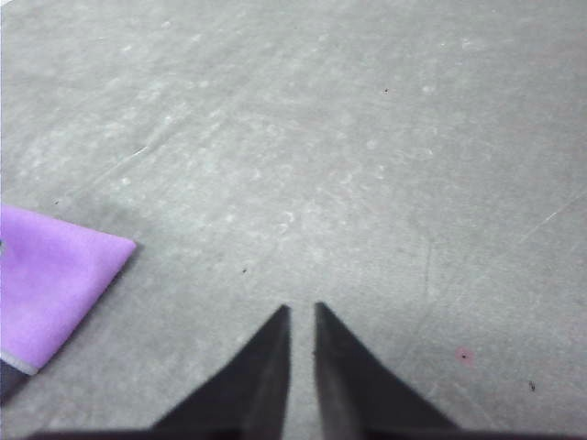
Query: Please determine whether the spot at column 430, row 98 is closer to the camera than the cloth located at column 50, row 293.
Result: Nope
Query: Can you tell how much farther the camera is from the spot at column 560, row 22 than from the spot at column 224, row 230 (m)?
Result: Close to 0.111 m.
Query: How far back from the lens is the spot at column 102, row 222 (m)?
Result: It's 0.371 m away.
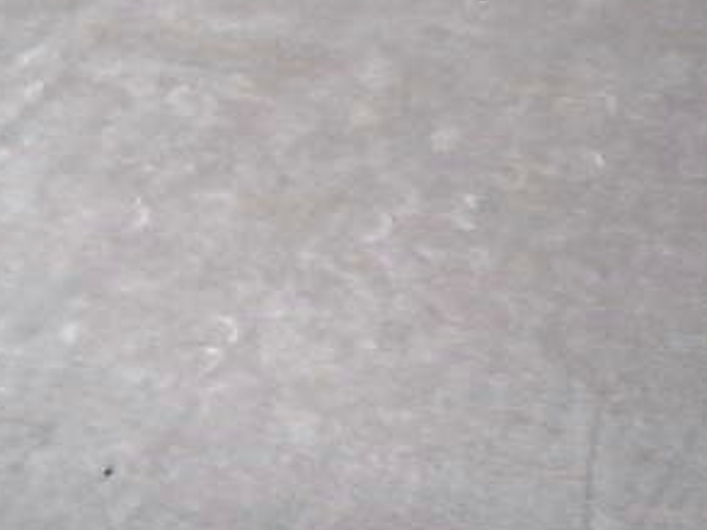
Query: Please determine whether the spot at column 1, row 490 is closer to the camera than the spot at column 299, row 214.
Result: Yep
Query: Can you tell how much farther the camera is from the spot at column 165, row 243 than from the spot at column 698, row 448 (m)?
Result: Close to 0.073 m.
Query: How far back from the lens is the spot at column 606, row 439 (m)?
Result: It's 0.297 m away.
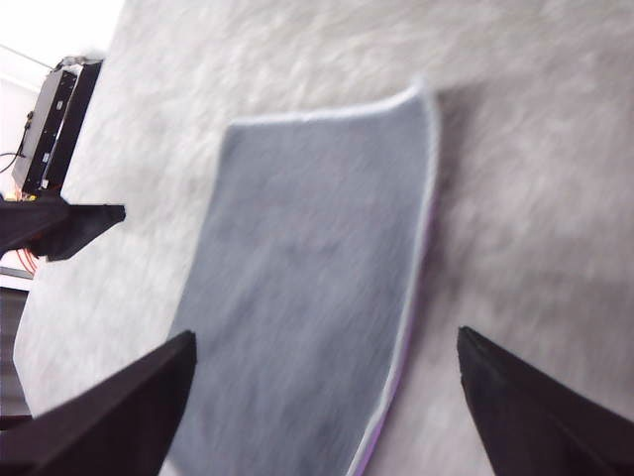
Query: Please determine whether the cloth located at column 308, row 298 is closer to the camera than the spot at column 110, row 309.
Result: Yep
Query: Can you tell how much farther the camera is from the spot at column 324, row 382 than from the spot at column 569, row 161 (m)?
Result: Close to 0.059 m.
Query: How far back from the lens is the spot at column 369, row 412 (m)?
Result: It's 0.199 m away.
